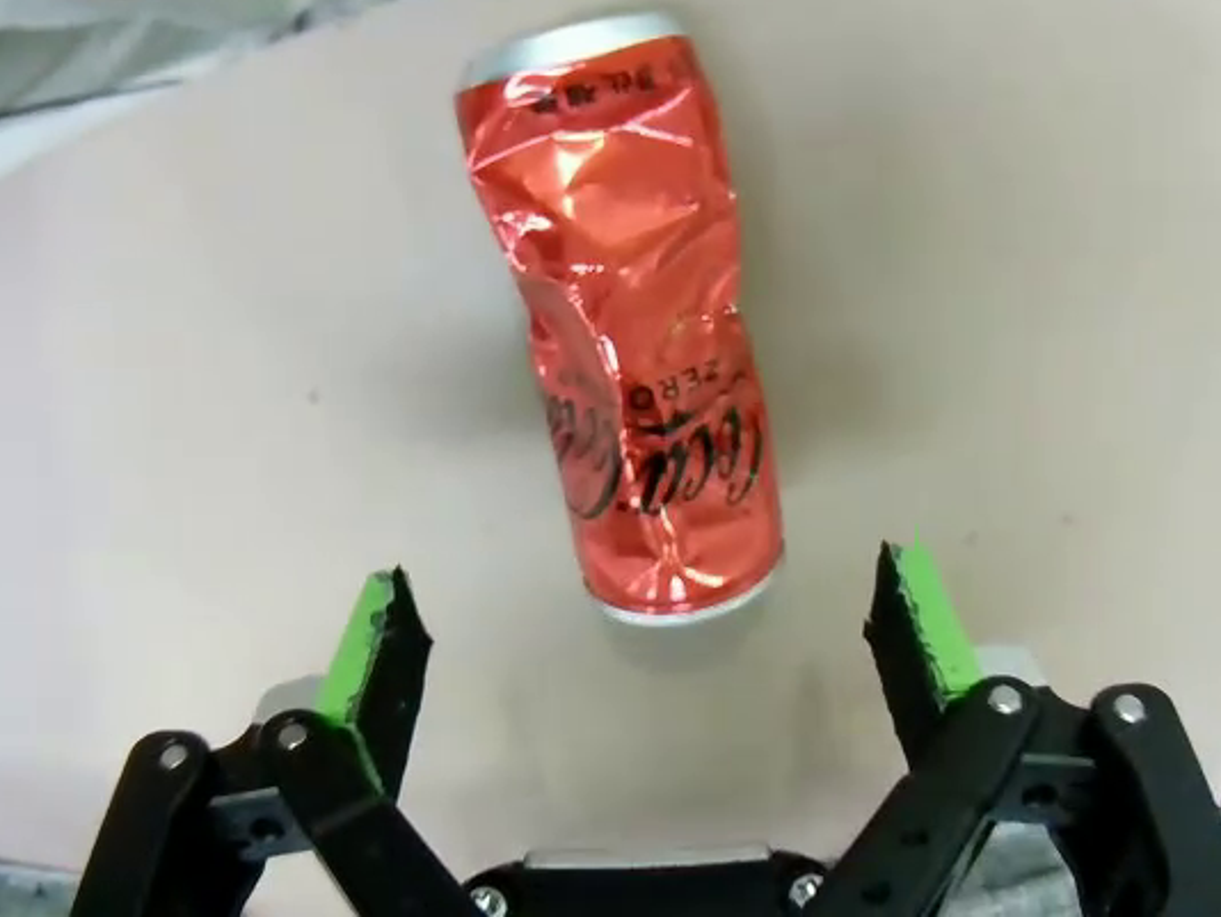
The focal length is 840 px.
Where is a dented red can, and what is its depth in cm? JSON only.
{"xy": [623, 309], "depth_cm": 15.7}
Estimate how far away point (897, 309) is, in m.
0.206
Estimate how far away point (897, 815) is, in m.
0.081
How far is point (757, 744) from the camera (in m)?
0.250
